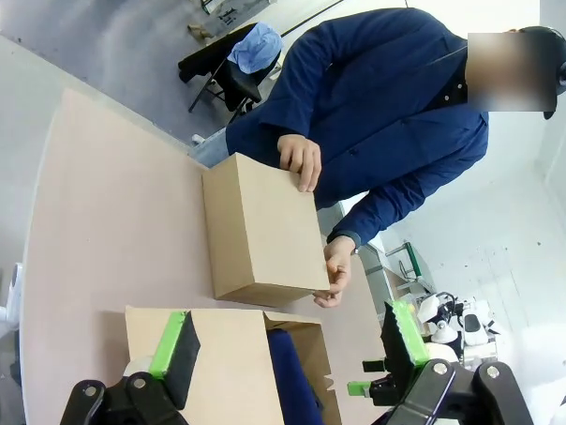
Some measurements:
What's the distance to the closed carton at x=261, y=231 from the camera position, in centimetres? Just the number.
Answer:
54.2
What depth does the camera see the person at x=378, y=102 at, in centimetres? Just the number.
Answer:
70.0
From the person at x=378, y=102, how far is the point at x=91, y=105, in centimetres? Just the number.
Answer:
56.6
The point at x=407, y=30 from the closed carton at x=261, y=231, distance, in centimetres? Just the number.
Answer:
53.3
